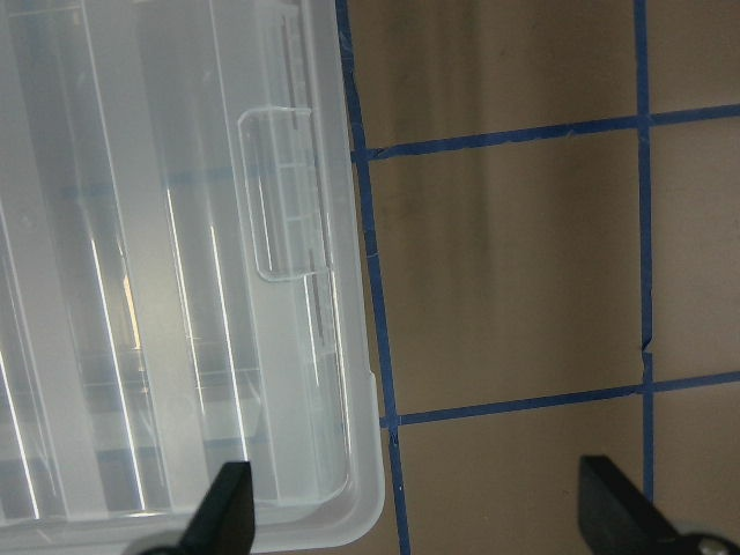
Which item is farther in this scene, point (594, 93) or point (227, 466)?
point (594, 93)

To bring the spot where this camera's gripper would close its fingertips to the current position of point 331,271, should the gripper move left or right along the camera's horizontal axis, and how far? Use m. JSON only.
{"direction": "left", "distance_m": 0.034}

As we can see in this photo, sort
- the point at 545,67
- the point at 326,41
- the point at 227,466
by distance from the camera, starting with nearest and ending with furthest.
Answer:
the point at 227,466 < the point at 326,41 < the point at 545,67

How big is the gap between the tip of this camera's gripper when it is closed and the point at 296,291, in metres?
0.22

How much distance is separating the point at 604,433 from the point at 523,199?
23.6 cm

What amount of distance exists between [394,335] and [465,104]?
20.5 centimetres

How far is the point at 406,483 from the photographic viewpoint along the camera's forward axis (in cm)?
50.9

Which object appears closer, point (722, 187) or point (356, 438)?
point (356, 438)

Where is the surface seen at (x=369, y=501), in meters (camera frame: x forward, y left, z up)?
(0.318, 0.002, -0.132)

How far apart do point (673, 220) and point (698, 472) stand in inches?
9.85

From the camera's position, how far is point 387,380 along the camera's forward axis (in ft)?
1.60

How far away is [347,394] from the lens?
0.31m

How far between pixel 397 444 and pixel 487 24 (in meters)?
0.37

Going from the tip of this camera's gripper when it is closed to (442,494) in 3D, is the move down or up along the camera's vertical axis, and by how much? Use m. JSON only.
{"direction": "down", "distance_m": 0.149}

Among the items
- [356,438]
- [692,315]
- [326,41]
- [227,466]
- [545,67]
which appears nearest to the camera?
[227,466]

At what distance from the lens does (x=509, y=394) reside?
0.49 meters

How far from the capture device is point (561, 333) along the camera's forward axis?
48.4cm

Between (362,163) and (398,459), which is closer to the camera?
(362,163)

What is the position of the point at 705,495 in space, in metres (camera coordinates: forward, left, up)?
(0.524, -0.327, -0.214)

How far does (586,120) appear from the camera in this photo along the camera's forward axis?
44.7cm

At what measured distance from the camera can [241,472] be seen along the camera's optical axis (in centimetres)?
13.8

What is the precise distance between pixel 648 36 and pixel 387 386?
14.43 inches

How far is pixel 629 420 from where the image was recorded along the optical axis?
1.653 feet

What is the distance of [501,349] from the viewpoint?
19.10 inches

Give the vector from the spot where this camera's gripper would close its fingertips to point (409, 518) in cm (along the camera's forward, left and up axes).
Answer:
(35.7, -2.4, -17.4)

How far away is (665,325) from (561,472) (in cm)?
16.8

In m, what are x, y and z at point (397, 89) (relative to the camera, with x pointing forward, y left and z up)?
(0.437, -0.020, 0.153)
